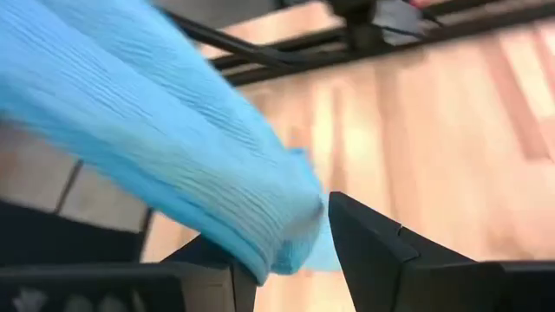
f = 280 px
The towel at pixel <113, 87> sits 75 millimetres from the gripper's fingertips.
